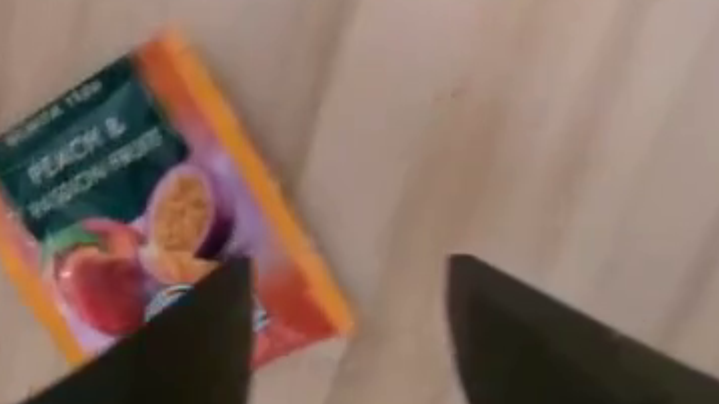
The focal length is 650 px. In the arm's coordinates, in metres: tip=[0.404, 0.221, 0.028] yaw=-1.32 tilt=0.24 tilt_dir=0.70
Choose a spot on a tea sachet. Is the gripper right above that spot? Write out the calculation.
Tea sachet: at (141, 223)
Spot straight below the gripper: (358, 240)
Offset right in the picture ≈ -0.046 m
Offset up in the picture ≈ 0.005 m
Picture right, in the arm's axes = (cos(yaw), sin(yaw)) = (cos(-1.32), sin(-1.32)) = (0.248, -0.969)
Picture up, in the arm's axes = (-sin(yaw), cos(yaw)) = (0.969, 0.248)
Move = offset right · picture right + offset up · picture up = -0.046 · (0.248, -0.969) + 0.005 · (0.969, 0.248) = (-0.007, 0.046) m
New position = tip + move = (0.404, 0.221) + (-0.007, 0.046) = (0.397, 0.267) m
Distance to move = √((-0.007)² + 0.046²) = 0.047 m
Lined up (within 0.02 m)? 0.047 ≥ 0.02, so no
